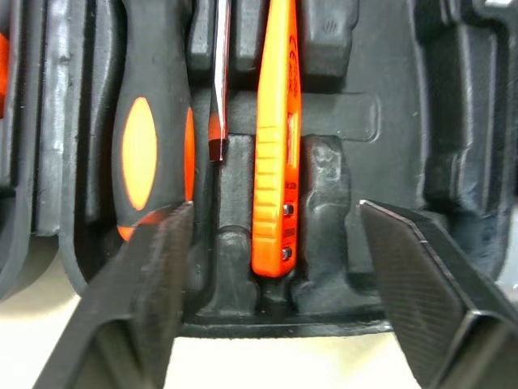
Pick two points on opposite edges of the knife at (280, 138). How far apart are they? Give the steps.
Real size ~ 1.7 cm
Endpoints: (255, 138), (300, 139)
Size in pixels = sqrt((300 - 255)**2 + (139 - 138)**2) = 45 px
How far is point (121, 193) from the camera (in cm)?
10.0
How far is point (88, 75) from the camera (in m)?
0.10
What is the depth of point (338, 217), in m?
0.11
